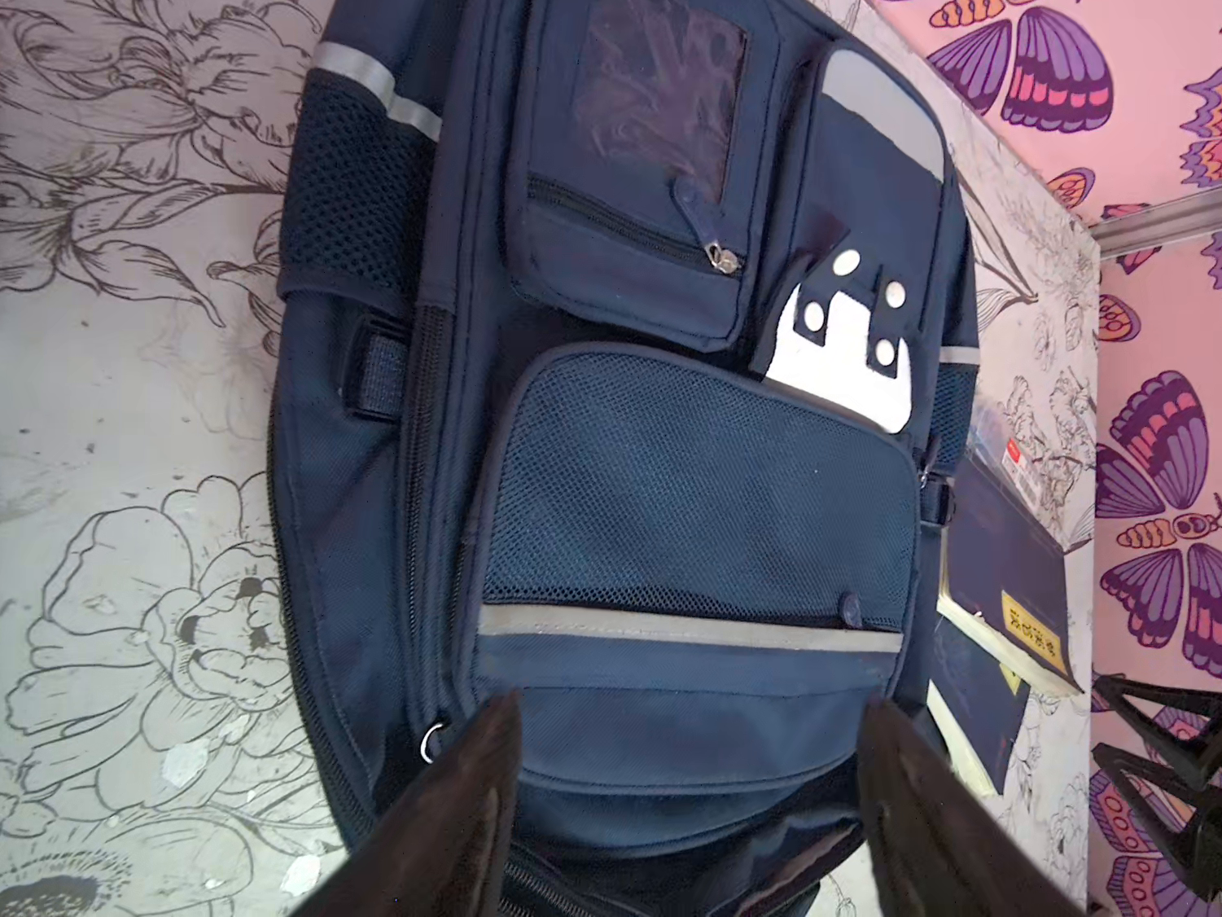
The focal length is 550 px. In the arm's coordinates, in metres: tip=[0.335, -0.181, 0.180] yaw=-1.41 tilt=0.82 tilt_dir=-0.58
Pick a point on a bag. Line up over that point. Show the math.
Bag: at (617, 436)
Where the gripper would land: (485, 611)
Offset right in the image ≈ 0.047 m
Offset up in the image ≈ 0.056 m
Image right, in the arm's axes = (cos(yaw), sin(yaw)) = (cos(-1.41), sin(-1.41)) = (0.160, -0.987)
Image up, in the arm's axes = (-sin(yaw), cos(yaw)) = (0.987, 0.160)
Move = offset right × image right + offset up × image up = 0.047 × (0.160, -0.987) + 0.056 × (0.987, 0.160) = (0.063, -0.037) m
New position = tip + move = (0.335, -0.181) + (0.063, -0.037) = (0.398, -0.218) m
Distance to move = √(0.063² + (-0.037)²) = 0.073 m
Lined up before moving (within 0.02 m)? 0.073 ≥ 0.02, so no
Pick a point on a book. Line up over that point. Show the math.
Book: at (1003, 576)
Where the gripper would land: (485, 611)
Offset right in the image ≈ 0.424 m
Offset up in the image ≈ -0.034 m, ignoring height (the point only appears above the landing spot because of the viewpoint)
Image right, in the arm's axes = (cos(yaw), sin(yaw)) = (cos(-1.41), sin(-1.41)) = (0.160, -0.987)
Image up, in the arm's axes = (-sin(yaw), cos(yaw)) = (0.987, 0.160)
Move = offset right × image right + offset up × image up = 0.424 × (0.160, -0.987) + (-0.034) × (0.987, 0.160) = (0.034, -0.424) m
New position = tip + move = (0.335, -0.181) + (0.034, -0.424) = (0.369, -0.605) m
Distance to move = √(0.034² + (-0.424)²) = 0.425 m
Lined up before moving (within 0.02 m)? 0.425 ≥ 0.02, so no
